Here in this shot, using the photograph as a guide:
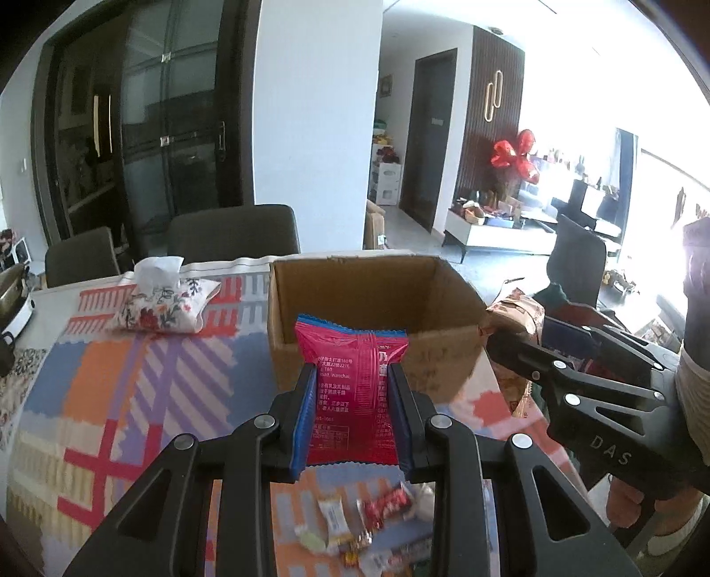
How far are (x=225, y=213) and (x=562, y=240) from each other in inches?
61.22

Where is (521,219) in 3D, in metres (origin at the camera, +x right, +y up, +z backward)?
(1.761, 0.848, -2.343)

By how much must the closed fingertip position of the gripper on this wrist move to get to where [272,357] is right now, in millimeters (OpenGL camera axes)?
(-67, -12, -92)

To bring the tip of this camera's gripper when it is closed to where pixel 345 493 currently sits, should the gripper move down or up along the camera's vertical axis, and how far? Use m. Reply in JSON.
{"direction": "down", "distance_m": 0.174}

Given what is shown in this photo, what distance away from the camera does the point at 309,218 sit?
4.608 feet

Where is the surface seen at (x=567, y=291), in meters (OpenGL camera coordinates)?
(1.176, 0.056, -1.144)

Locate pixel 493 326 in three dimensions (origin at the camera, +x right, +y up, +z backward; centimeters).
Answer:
(7.7, -1.4, -13.4)

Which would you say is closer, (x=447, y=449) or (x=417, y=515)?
(x=447, y=449)

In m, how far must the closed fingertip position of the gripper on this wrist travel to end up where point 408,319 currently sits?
0.314

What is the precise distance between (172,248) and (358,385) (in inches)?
28.38

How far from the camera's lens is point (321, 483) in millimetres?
253

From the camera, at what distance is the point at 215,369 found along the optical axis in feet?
1.203

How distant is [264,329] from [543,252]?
321.6cm

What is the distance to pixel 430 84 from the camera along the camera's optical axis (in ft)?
7.700

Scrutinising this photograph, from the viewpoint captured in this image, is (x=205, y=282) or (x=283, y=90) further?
(x=283, y=90)

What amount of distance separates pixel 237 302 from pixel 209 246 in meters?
0.258

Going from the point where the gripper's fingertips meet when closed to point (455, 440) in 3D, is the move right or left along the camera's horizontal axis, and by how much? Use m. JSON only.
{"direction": "right", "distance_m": 0.029}

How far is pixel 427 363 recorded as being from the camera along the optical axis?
27.0 centimetres

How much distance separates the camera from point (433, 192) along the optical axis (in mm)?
2802

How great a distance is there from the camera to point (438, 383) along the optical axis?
1.001ft

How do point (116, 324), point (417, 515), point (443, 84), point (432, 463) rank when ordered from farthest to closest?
point (443, 84) > point (116, 324) > point (417, 515) > point (432, 463)

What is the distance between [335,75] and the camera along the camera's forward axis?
0.968 meters

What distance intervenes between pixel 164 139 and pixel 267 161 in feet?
2.063

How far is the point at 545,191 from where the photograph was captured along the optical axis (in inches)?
97.21

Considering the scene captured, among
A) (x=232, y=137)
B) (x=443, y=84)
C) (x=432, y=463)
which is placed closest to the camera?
(x=432, y=463)

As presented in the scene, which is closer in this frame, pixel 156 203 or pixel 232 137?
pixel 232 137

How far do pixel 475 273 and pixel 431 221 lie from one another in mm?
931
